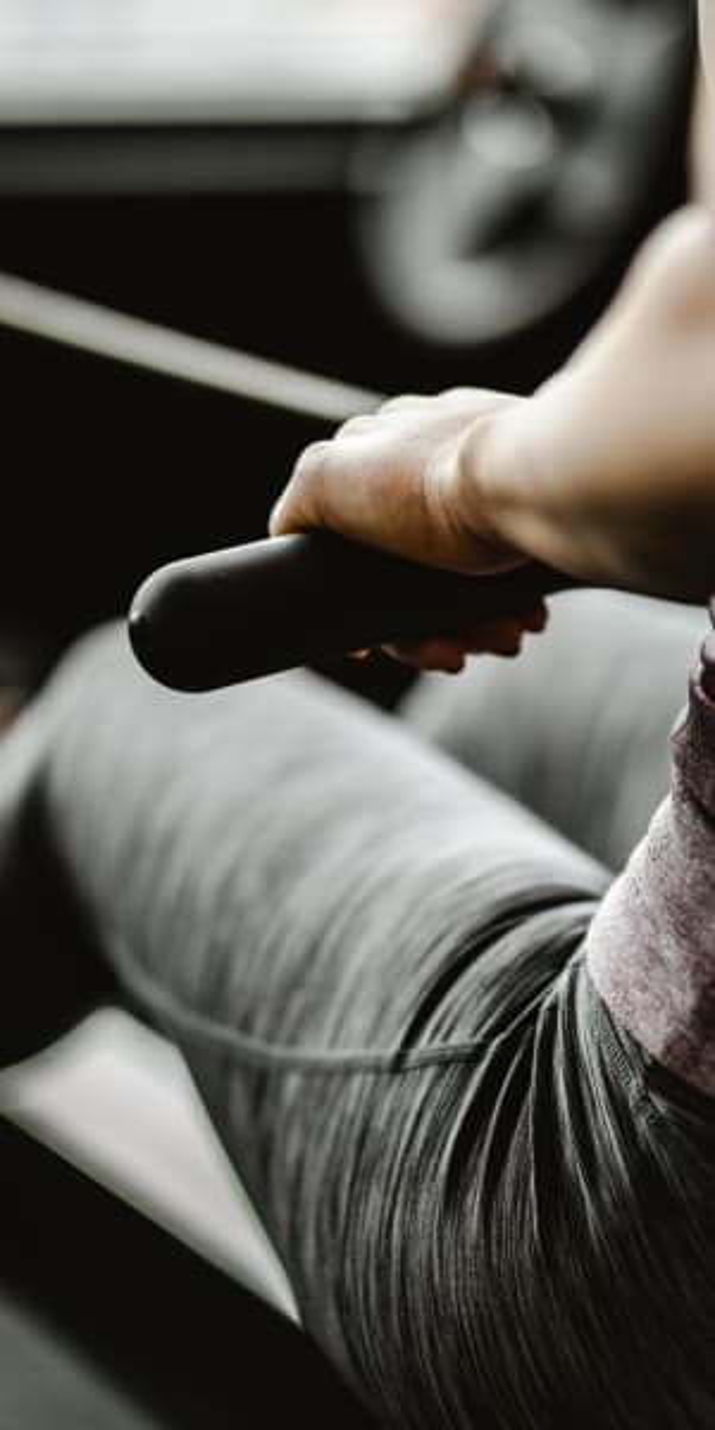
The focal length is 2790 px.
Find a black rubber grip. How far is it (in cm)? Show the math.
Location: (306, 606)
Edge pixels: (129, 625), (573, 582)
Span in the image = √((573 − 129)² + (625 − 582)²) = 446 px
Real span ≈ 14.0 cm
Depth = focal length × real span / span in the image = 2790 × 14.0 / 446 = 87.6 cm
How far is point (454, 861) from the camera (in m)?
1.054
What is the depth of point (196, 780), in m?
1.155
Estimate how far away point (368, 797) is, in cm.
111.3
